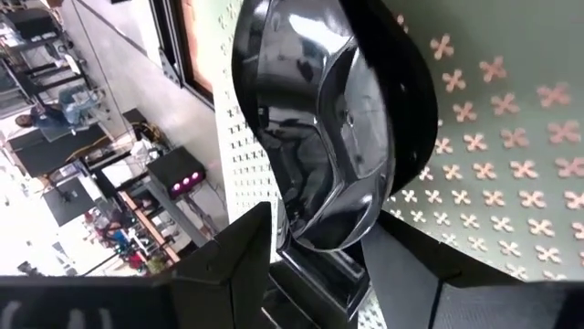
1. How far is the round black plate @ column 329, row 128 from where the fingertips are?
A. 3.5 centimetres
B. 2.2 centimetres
A
